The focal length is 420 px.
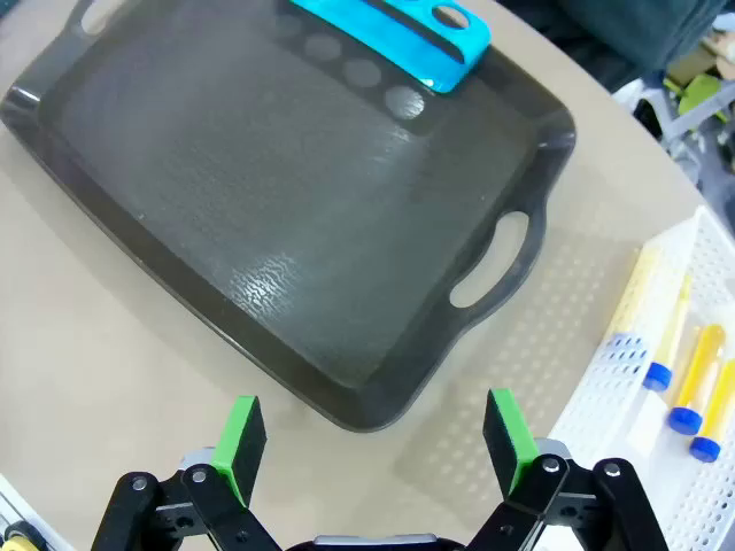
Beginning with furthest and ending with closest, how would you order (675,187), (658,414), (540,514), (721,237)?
1. (675,187)
2. (658,414)
3. (721,237)
4. (540,514)

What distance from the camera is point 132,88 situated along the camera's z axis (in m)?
0.257

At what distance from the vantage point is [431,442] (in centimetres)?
26.0

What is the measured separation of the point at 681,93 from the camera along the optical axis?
4.968ft

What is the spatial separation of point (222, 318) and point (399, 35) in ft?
0.752

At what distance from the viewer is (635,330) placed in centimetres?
25.2

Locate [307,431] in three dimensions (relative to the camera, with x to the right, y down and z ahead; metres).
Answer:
(-0.038, 0.093, 0.250)

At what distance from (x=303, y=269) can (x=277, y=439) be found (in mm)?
109

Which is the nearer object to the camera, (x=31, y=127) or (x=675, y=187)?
(x=31, y=127)

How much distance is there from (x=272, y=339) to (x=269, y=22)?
0.246 m

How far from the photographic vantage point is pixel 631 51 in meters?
0.363

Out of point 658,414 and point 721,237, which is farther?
point 658,414

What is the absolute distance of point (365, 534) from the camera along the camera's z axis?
0.802 feet

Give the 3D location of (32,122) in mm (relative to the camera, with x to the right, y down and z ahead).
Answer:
(-270, -129, 238)

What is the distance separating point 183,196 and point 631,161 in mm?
376

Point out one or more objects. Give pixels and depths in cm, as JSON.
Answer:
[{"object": "blue tube rack", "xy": [396, 39], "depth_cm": 26.9}, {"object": "white perforated bin", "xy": [609, 402], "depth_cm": 23.1}]

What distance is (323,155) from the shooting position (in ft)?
0.891

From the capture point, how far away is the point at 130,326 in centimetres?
24.1
